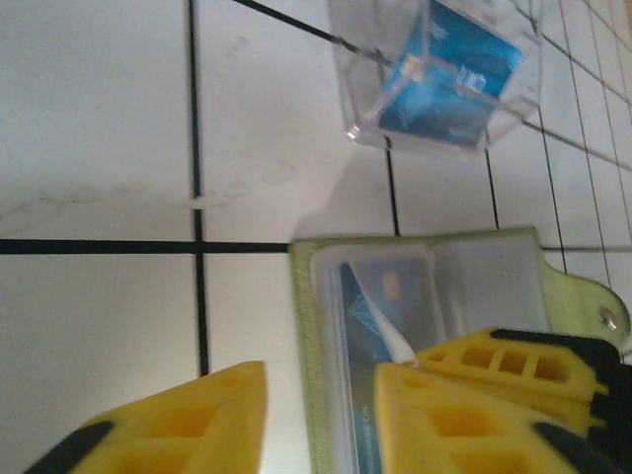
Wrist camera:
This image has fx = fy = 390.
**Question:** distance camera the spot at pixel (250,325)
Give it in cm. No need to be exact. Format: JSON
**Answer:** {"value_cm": 14}

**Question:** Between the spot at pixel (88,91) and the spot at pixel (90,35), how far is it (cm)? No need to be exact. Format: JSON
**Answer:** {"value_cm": 2}

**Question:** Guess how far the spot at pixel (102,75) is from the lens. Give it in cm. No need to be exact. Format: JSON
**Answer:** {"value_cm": 12}

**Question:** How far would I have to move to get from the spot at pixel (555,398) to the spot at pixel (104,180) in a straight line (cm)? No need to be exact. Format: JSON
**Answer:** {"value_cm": 15}

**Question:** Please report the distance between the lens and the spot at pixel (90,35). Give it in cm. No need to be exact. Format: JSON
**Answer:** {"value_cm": 12}

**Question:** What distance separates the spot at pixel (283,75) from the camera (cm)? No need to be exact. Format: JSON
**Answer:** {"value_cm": 16}

